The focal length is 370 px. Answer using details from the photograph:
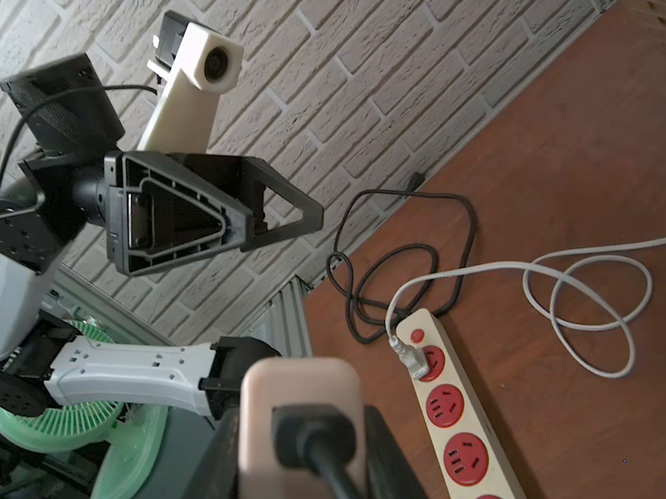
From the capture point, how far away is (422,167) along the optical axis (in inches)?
27.23

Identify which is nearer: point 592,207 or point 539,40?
point 592,207

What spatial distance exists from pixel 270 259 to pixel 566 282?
50.4 cm

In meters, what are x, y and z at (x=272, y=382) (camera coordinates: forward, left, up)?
(0.084, 0.014, -0.028)

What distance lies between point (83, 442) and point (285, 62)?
63.4 centimetres

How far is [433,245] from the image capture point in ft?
1.720

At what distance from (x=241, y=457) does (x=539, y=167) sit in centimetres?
49.2

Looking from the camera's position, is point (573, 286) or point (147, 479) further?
point (147, 479)

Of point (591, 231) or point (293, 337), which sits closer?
point (591, 231)

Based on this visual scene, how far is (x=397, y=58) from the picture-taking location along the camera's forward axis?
0.595 m

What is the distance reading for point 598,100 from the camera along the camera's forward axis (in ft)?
1.510

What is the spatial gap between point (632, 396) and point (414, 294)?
0.240 m

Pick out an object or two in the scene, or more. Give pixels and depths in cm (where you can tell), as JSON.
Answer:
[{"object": "cream power strip", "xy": [467, 459], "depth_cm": 31.2}, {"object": "looped white cord", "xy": [590, 256]}, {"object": "pinkish charger adapter", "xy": [297, 393]}, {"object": "white plug", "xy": [412, 357], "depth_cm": 37.6}]

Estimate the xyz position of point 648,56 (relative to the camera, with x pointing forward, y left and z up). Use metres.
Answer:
(0.445, -0.367, 0.212)

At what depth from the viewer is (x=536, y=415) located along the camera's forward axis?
1.055ft

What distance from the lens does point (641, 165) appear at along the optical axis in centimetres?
37.5

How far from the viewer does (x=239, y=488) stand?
7.8 centimetres

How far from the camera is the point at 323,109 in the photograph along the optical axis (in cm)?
61.3
